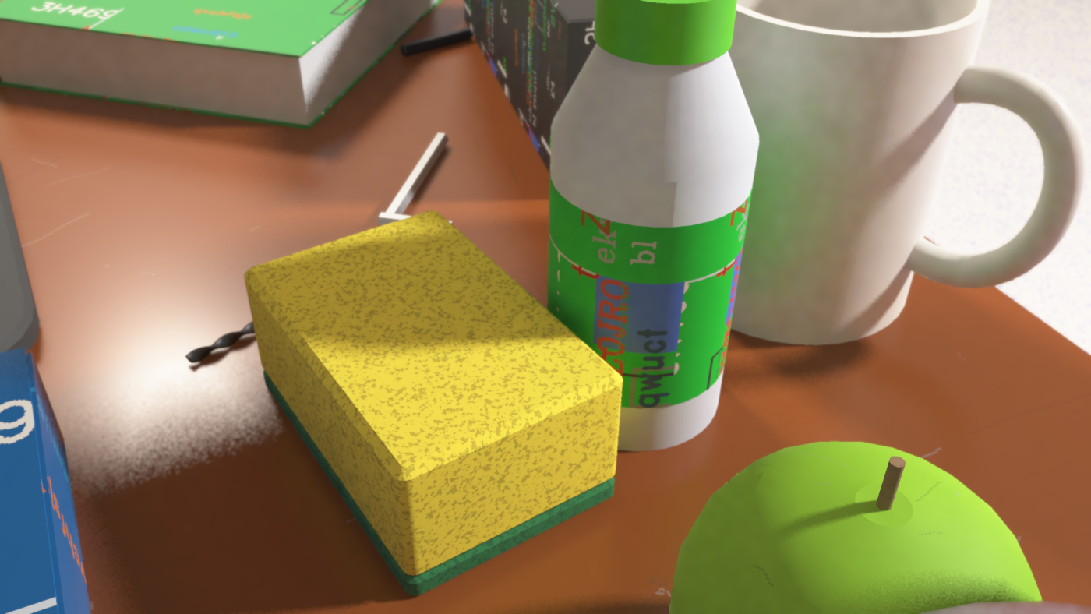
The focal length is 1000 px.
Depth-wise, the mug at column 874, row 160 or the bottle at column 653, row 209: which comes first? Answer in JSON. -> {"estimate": "bottle"}
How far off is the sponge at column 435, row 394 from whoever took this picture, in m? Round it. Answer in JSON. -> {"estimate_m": 0.22}
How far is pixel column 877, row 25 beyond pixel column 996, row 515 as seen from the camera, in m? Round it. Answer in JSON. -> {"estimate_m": 0.13}
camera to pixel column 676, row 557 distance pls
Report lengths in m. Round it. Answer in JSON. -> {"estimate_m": 0.23}
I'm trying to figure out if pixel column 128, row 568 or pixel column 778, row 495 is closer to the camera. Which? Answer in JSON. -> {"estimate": "pixel column 778, row 495"}
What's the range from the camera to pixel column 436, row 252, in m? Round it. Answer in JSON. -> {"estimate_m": 0.26}
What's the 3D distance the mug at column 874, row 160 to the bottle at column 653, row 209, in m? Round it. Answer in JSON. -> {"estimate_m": 0.08}
